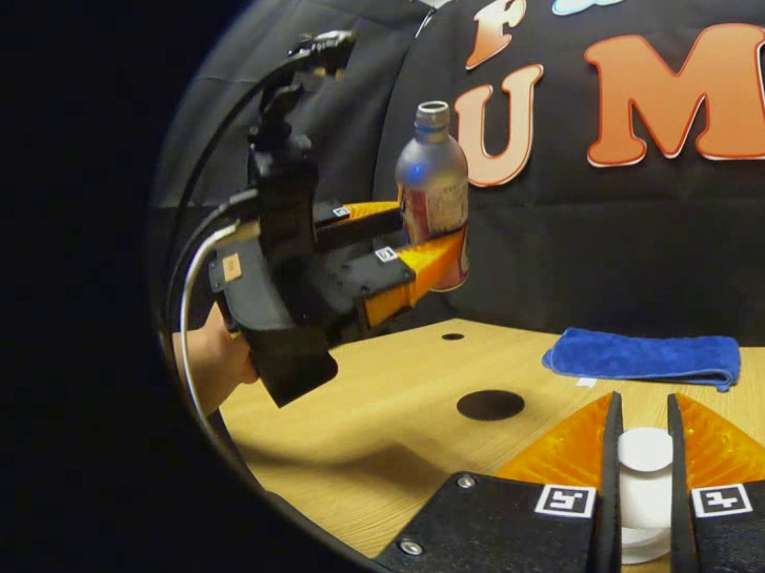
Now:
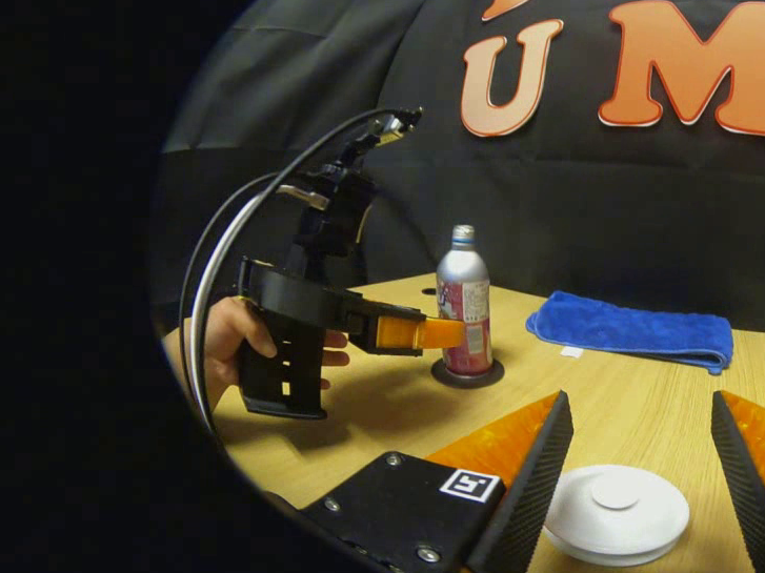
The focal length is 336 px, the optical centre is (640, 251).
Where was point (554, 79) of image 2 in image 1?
[541, 125]
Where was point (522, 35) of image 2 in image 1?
[506, 83]
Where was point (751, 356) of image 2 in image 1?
[759, 371]
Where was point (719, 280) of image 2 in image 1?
[721, 301]
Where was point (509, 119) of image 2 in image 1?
[506, 168]
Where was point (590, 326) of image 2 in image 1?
[602, 357]
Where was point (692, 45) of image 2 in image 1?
[666, 78]
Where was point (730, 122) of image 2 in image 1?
[711, 150]
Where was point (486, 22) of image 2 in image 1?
[470, 71]
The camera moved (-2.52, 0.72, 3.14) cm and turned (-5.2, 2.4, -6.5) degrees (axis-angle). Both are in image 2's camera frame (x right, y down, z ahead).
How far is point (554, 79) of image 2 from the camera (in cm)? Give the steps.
Same point in image 1: (541, 125)
Lens distortion: too large to triangulate
Depth ≈ 58.2 cm
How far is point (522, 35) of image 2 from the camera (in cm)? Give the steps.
Same point in image 1: (506, 83)
Lens distortion: too large to triangulate
Depth ≈ 58.8 cm
